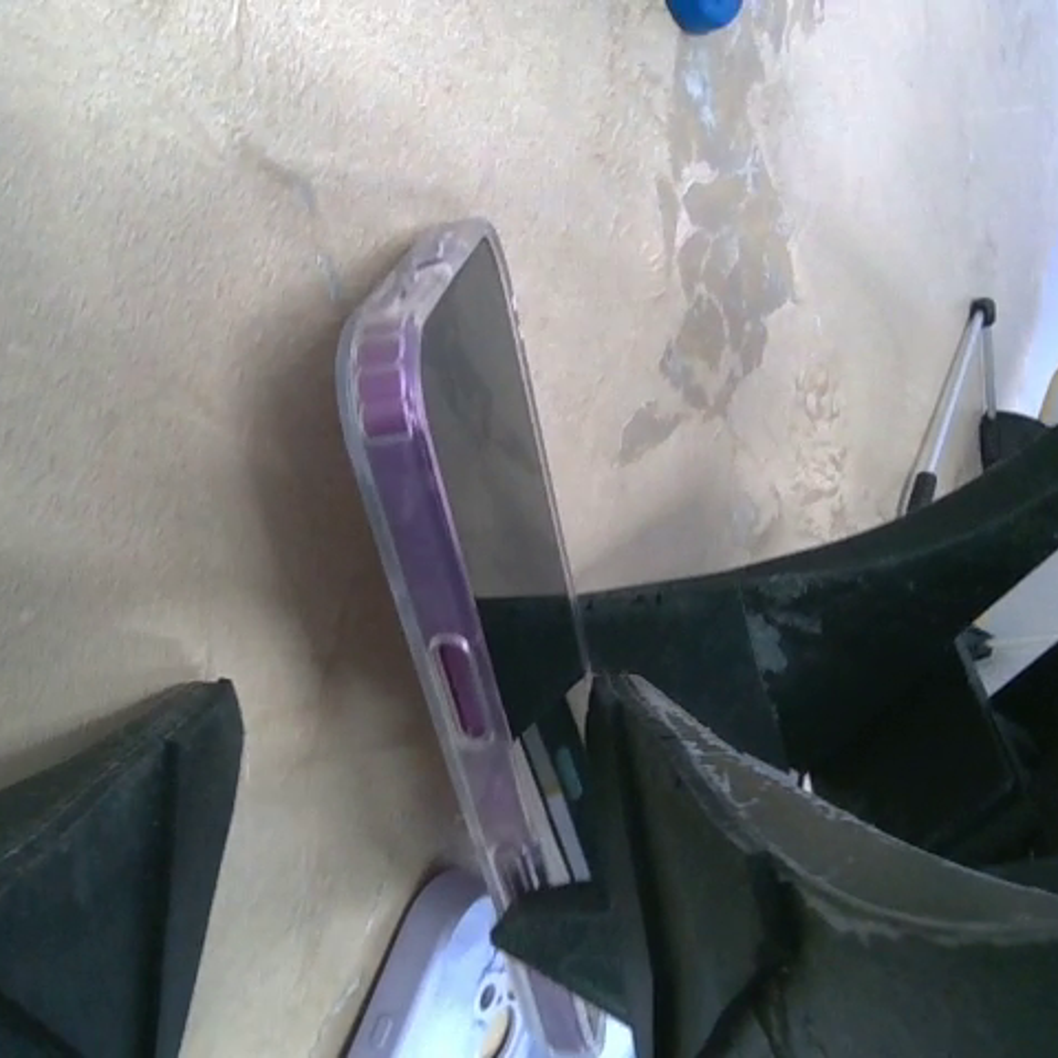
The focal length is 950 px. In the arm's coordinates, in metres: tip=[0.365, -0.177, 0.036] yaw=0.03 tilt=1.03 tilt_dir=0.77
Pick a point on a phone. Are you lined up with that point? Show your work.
Phone: at (461, 563)
Going straight down, the gripper lands at: (416, 698)
Offset right in the picture ≈ -0.003 m
Offset up in the picture ≈ 0.024 m
Picture right, in the arm's axes = (cos(yaw), sin(yaw)) = (cos(0.03), sin(0.03)) = (1.000, 0.030)
Picture up, in the arm's axes = (-sin(yaw), cos(yaw)) = (-0.030, 1.000)
Move = offset right * picture right + offset up * picture up = -0.003 * (1.000, 0.030) + 0.024 * (-0.030, 1.000) = (-0.004, 0.024) m
Target = tip + move = (0.365, -0.177) + (-0.004, 0.024) = (0.361, -0.153) m
Distance to move = sqrt((-0.004)^2 + 0.024^2) = 0.024 m
Lined up (within 0.02 m)? 0.024 >= 0.02, so no
